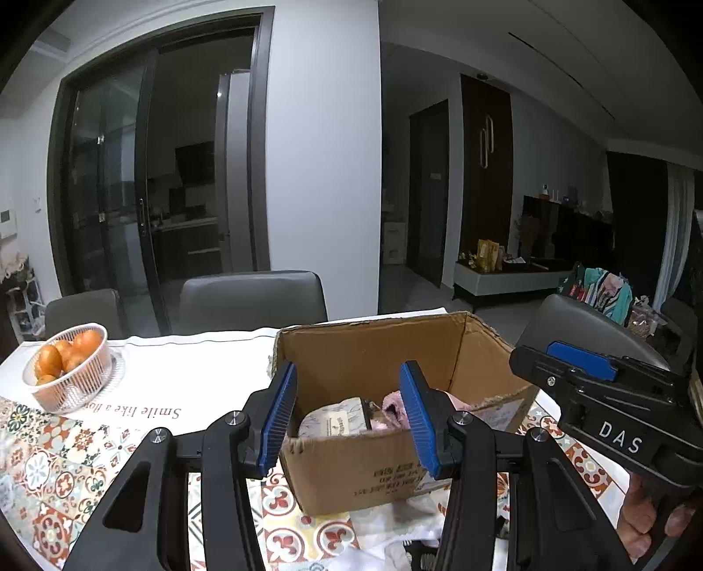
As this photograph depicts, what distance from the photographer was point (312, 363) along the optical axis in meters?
0.304

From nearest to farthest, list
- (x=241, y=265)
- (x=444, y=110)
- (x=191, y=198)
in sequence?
1. (x=241, y=265)
2. (x=444, y=110)
3. (x=191, y=198)

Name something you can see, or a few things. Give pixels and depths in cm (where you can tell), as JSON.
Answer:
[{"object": "open cardboard box", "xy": [374, 347], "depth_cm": 31.1}, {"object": "pink fluffy cloth", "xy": [393, 406], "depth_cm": 28.4}, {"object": "patterned tablecloth", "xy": [57, 466]}, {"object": "label", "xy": [334, 422]}, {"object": "white runner", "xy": [176, 365], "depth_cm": 44.7}]

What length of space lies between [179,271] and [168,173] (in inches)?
52.40

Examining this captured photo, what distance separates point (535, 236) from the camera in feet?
7.331

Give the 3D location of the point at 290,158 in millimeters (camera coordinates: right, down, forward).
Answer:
(-285, -690, 1181)

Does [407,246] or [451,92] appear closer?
[451,92]

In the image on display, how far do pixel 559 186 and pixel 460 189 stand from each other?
1650mm

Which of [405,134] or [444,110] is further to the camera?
[405,134]

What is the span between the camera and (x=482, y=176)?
2186 mm

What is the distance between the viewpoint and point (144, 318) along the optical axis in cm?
138.8

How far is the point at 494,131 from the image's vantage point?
202.0 cm

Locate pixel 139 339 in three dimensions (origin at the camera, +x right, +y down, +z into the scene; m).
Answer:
(-0.519, 0.101, 0.519)

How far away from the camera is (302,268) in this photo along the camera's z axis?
1415 millimetres

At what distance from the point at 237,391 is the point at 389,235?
335.8 cm

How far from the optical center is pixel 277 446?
81 mm

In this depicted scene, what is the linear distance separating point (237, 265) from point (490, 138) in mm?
2481

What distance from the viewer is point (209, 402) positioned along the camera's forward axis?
369mm
